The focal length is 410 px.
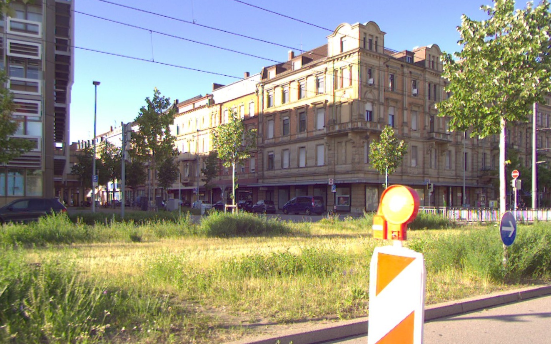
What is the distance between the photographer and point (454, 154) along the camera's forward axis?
179 ft

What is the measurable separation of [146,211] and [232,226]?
431 inches

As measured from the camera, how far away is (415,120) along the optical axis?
49.8m

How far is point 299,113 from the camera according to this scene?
54391 millimetres

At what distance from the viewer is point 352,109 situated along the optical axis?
43.5 meters

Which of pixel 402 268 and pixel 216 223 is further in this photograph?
pixel 216 223

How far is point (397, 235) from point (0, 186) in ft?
128

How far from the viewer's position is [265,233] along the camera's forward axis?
49.5 ft

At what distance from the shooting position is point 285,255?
25.1 ft

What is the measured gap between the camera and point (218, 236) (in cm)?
1368

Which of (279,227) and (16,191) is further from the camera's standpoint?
(16,191)

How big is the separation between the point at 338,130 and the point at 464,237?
122ft

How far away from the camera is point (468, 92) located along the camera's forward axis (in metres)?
8.91

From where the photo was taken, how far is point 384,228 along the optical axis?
7.47 feet

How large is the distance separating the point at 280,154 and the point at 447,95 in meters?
41.7

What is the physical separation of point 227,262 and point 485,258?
14.5 feet

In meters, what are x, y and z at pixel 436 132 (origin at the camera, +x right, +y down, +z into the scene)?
(18.79, -4.41, 50.63)

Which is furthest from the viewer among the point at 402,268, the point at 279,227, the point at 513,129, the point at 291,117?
the point at 513,129

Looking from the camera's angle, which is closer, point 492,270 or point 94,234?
point 492,270

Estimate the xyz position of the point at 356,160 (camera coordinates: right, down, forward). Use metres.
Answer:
(8.19, -1.08, 42.96)

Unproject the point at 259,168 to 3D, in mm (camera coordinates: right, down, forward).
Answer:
(-2195, -451, 54205)

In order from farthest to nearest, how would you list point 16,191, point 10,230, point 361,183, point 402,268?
point 361,183 > point 16,191 > point 10,230 > point 402,268

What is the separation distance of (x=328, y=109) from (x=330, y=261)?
39172 millimetres
